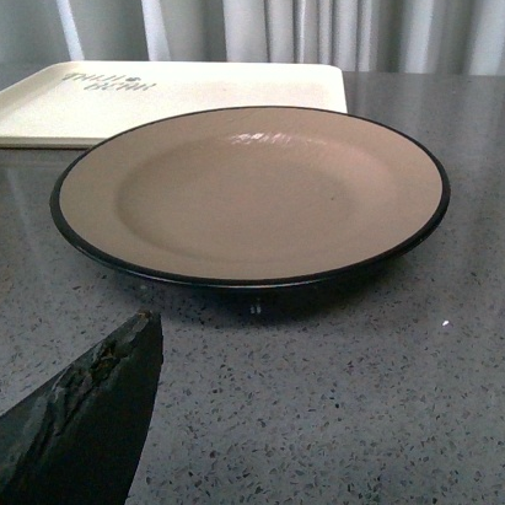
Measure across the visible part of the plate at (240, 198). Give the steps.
Physical size ≈ 21.0 cm
Edge pixels: (52, 198), (447, 198)
Size in pixels = 447 − 52 = 395 px
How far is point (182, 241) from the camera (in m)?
0.285
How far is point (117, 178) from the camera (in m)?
0.298
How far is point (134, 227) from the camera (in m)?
0.269
